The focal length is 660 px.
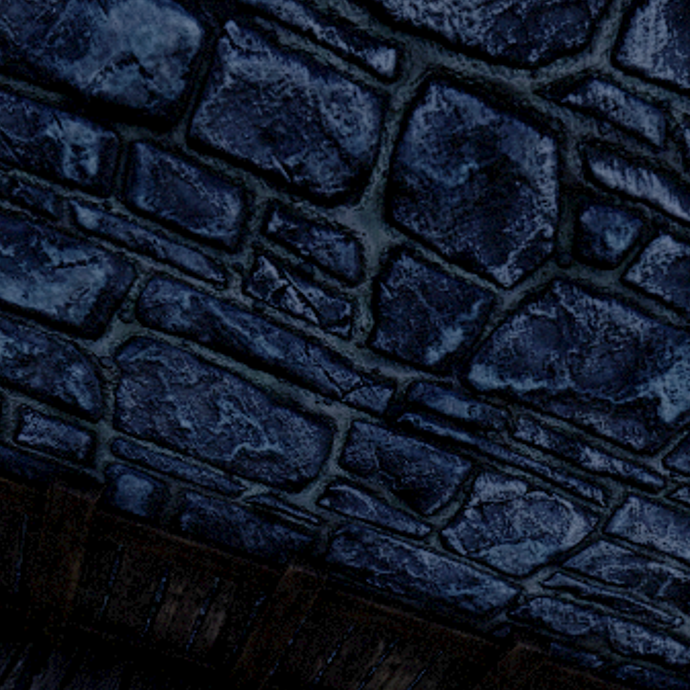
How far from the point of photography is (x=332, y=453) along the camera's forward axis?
234 cm

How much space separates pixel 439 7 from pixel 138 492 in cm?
201

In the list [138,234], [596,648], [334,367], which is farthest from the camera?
[596,648]

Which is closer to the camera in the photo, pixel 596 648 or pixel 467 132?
pixel 467 132

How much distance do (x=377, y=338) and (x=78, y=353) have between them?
1007mm

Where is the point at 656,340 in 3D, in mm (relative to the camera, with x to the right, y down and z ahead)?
(936, -12, 1896)

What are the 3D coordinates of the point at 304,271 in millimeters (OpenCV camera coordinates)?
(-114, -217, 1951)

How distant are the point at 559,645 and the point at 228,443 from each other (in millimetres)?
1698

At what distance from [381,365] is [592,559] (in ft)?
3.89

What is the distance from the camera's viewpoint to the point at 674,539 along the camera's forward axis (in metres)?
2.33

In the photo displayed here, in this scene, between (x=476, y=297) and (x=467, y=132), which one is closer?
(x=467, y=132)

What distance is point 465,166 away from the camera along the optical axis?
1.70 meters

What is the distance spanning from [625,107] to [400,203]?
61cm

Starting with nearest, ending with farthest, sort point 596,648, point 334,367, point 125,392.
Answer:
1. point 334,367
2. point 125,392
3. point 596,648

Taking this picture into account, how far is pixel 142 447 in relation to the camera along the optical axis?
2.46 metres

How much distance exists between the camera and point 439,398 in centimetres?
213

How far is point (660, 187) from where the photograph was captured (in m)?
1.65

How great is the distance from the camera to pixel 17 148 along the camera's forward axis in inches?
73.9

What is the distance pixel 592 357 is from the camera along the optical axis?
1.96 m

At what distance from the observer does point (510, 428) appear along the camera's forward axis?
2158 mm

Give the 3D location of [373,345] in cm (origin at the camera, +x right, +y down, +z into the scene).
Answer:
(10, 0, 206)

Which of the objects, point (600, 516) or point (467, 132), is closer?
point (467, 132)

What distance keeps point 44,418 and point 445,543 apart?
1.56 metres
